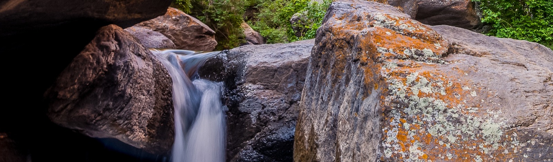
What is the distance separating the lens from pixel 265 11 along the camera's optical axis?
57.8 ft

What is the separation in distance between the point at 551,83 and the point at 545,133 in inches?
21.2

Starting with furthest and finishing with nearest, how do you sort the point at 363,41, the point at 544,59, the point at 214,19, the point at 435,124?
the point at 214,19
the point at 544,59
the point at 363,41
the point at 435,124

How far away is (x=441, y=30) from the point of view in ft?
11.4

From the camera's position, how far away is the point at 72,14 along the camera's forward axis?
2896 mm

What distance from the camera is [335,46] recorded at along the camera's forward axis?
2.84 meters

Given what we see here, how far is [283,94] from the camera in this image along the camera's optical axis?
4.40 m

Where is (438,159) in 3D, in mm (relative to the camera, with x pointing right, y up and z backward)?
(690, -337, -1679)

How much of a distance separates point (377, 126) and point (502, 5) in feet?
28.8

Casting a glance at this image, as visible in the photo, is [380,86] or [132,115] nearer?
[380,86]

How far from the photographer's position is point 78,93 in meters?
3.39

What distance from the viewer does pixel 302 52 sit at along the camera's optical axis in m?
4.73

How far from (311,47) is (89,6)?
2.74 meters

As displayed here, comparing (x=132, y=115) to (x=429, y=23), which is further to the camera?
(x=429, y=23)

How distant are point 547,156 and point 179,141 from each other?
3372mm

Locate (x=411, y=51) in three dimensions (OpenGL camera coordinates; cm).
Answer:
(76, 17, -222)

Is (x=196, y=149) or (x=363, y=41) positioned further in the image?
(x=196, y=149)

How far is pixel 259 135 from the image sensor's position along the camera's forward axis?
4.21 metres

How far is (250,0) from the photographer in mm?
18688

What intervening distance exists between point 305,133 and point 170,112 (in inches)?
63.8

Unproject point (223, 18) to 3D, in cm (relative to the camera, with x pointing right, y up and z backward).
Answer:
(-186, 219, -1373)

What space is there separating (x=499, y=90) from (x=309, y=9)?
28.2ft

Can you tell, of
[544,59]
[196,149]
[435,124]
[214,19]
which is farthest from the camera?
[214,19]
